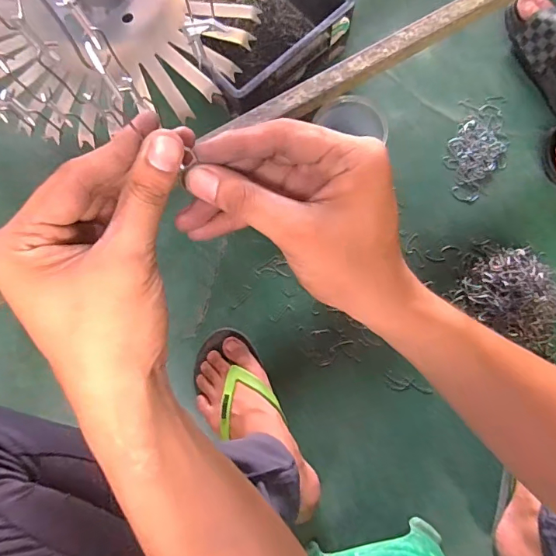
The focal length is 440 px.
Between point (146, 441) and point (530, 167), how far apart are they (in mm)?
702

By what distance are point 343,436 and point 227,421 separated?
0.555ft

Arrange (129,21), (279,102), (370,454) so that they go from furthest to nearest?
1. (370,454)
2. (279,102)
3. (129,21)

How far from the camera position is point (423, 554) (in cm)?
56.0

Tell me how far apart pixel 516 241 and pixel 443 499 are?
39.4 cm

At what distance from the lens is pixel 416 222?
70.6 centimetres

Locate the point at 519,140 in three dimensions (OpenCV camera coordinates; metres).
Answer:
(0.395, -0.225, 0.684)

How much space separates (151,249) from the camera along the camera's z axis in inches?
8.09

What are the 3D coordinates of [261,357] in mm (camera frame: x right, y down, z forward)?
(-25, 116, 670)

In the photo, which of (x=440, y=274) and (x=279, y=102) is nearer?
(x=279, y=102)

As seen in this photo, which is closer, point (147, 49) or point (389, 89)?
point (147, 49)

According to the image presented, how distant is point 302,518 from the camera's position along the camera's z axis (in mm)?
569

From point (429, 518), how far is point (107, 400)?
1.905 feet

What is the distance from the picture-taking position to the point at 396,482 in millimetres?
645

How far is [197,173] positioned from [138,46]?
0.122 metres

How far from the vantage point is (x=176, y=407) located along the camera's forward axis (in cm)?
24.2

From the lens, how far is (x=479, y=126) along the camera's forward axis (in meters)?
0.699

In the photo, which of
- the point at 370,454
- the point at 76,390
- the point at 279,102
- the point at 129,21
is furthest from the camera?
the point at 370,454

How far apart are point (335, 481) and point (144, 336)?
521mm

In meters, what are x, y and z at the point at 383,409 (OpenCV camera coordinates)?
(0.155, 0.189, 0.658)

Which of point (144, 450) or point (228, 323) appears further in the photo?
point (228, 323)

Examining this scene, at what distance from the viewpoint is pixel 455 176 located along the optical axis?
696mm

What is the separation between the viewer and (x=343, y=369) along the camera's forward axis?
66.2cm
